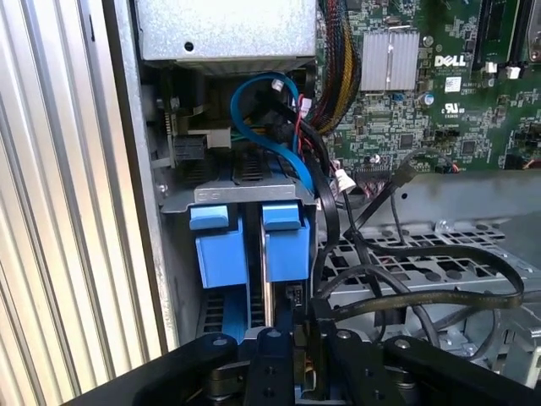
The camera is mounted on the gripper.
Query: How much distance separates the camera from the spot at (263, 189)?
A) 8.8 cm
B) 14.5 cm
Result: B
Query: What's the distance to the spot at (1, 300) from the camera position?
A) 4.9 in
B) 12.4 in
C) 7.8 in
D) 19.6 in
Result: B
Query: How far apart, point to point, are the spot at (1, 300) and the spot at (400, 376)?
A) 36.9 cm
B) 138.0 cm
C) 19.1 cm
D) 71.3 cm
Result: A
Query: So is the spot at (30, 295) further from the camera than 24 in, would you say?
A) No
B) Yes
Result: A
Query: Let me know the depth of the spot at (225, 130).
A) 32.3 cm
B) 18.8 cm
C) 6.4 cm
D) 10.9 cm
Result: B
